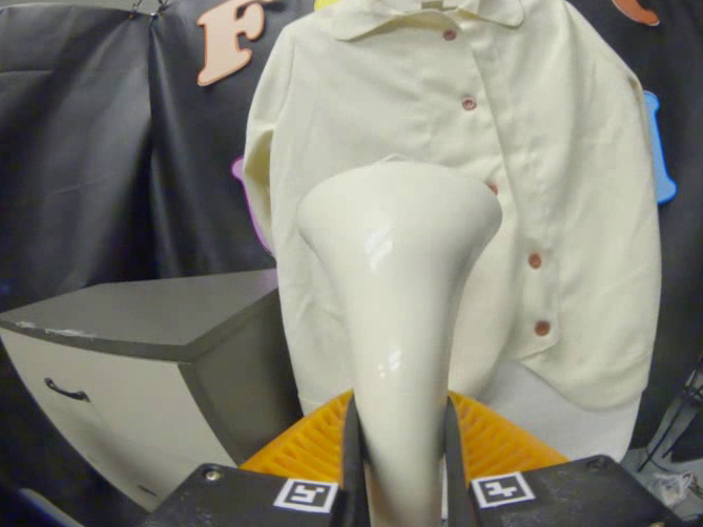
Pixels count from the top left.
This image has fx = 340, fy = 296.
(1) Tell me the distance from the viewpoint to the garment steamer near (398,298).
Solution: 12.9 cm
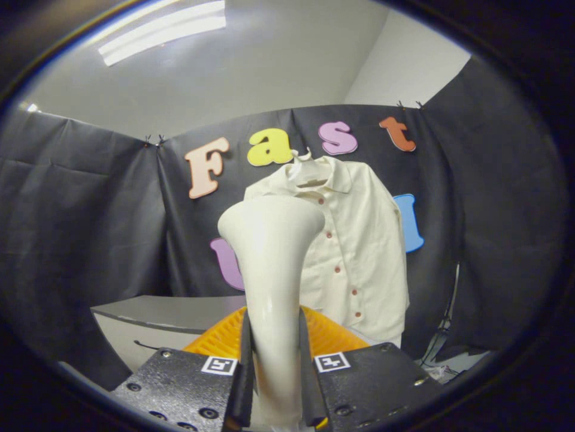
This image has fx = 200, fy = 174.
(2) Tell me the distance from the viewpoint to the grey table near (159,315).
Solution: 37.0 cm
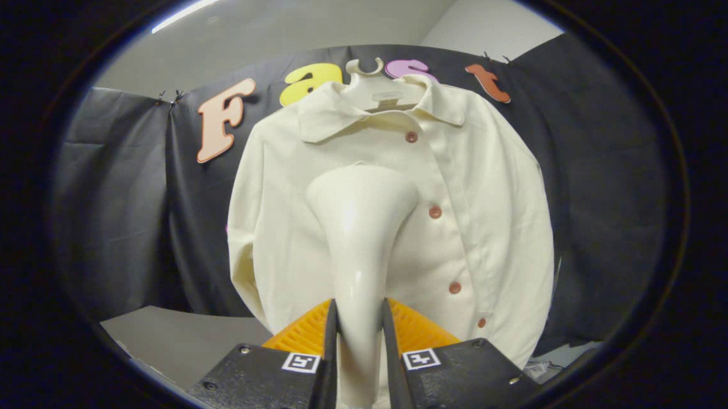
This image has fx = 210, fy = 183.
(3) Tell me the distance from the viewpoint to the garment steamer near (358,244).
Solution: 14.3 cm
